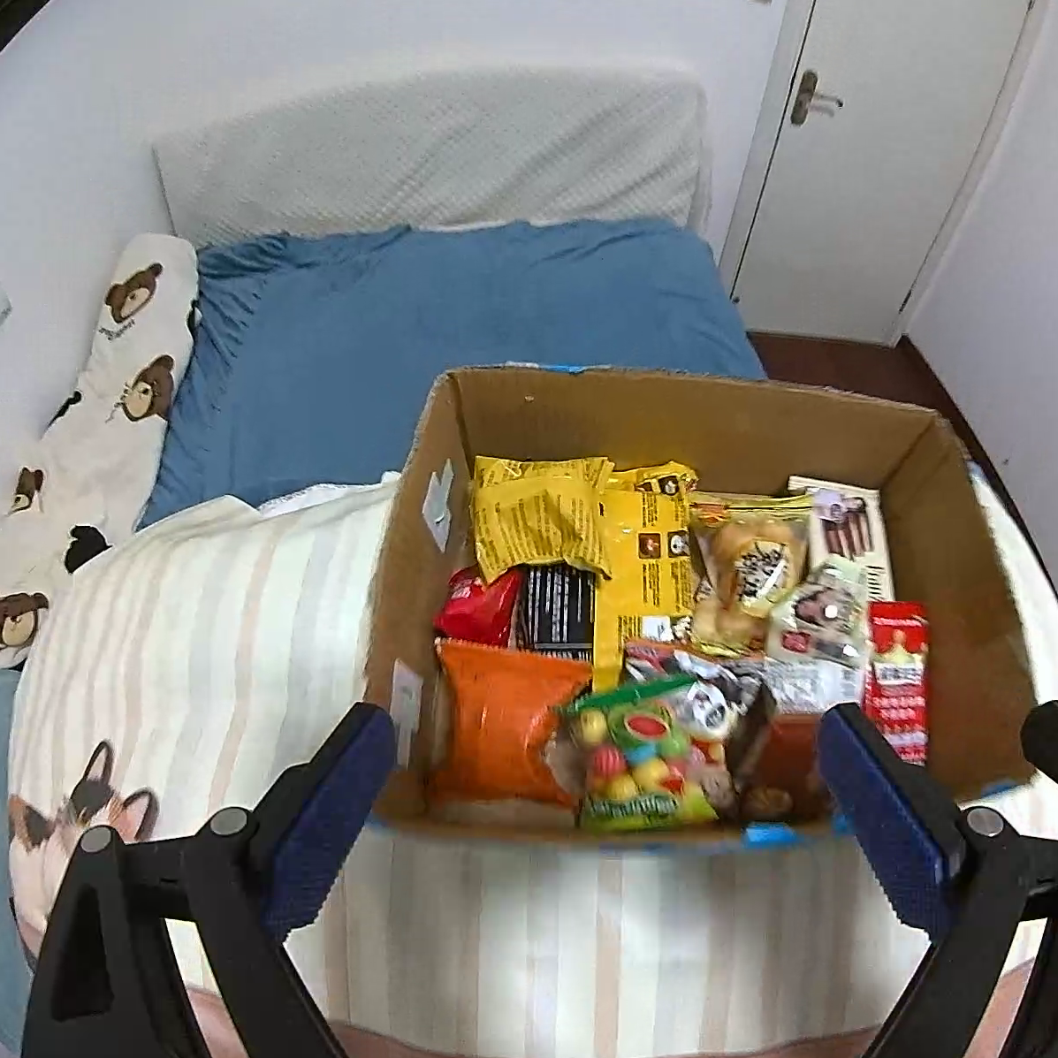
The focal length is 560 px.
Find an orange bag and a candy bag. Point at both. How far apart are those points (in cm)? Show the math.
Orange bag: pixel (508, 694), depth ≈ 27.3 cm
Candy bag: pixel (478, 611), depth ≈ 28.8 cm
Difference in the image plane ≈ 4.5 cm
Depth difference = 28.8 - 27.3 = 1.5 cm
Total distance = √(difference in the image plane² + depth difference²) = √(4.5² + 1.5²) = 4.7 cm
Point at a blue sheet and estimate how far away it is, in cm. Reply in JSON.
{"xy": [322, 351], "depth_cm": 102.7}
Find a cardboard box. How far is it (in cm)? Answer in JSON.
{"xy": [743, 435], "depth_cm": 32.8}
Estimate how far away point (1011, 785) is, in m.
0.210
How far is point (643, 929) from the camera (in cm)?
25.5
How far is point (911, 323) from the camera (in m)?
1.837
